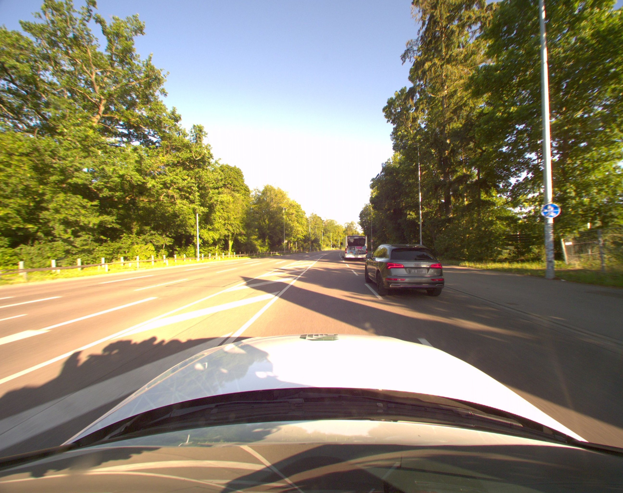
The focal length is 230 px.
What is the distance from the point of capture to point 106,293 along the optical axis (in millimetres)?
8198

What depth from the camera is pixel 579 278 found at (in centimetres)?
902

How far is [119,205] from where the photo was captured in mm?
22823

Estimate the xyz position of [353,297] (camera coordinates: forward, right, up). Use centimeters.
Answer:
(720, 118, -159)

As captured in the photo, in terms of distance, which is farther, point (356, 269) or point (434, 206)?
point (434, 206)

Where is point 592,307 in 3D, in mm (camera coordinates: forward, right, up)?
(5622, 6671, -1484)

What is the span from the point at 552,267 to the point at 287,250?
57.6 m

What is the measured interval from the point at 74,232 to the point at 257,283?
18.9m

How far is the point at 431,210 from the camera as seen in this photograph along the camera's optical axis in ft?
83.5

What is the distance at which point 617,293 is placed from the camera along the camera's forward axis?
6997 millimetres

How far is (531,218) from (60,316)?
20.5 metres

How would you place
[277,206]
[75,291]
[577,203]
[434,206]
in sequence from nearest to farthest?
[75,291], [577,203], [434,206], [277,206]

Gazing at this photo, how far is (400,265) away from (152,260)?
2234 cm

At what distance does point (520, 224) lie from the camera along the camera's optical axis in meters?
13.9

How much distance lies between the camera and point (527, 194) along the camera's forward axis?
15.5 m

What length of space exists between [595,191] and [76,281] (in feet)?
94.4

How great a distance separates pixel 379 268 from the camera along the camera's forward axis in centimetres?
743

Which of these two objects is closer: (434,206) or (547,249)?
(547,249)

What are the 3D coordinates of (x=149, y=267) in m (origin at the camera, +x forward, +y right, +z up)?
(20.19, -14.44, -1.90)

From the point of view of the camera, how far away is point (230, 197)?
39.3 metres

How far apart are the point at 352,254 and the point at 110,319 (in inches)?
894

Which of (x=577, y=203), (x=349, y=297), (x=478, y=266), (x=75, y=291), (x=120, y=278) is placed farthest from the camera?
(x=478, y=266)

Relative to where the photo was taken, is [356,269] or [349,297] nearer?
[349,297]
